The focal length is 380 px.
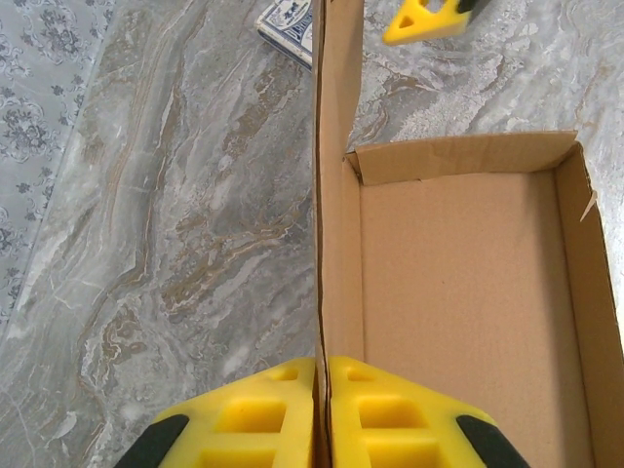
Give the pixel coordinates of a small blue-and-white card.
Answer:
(288, 19)

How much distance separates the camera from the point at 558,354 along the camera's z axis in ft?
0.912

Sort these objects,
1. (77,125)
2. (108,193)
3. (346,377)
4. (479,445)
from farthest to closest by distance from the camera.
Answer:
(77,125) > (108,193) > (346,377) > (479,445)

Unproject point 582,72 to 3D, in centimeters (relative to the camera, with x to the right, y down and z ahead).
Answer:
(22.6, -13.8, 32.2)

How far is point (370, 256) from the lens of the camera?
1.038 ft

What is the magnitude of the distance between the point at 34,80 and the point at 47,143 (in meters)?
0.066

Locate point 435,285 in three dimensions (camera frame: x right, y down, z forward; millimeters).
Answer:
(95, 40, 305)

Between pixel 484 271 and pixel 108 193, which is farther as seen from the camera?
pixel 108 193

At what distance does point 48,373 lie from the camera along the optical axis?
374mm

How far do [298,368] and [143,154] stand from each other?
383 mm

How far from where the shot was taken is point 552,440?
267 millimetres

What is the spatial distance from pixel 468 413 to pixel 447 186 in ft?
0.909

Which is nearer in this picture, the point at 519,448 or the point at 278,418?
the point at 278,418

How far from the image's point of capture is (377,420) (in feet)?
0.234

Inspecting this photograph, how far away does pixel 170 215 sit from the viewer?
1.247 ft

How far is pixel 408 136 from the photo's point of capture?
13.54 inches

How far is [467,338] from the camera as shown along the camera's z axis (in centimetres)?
29.3

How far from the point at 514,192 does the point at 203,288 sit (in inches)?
11.14
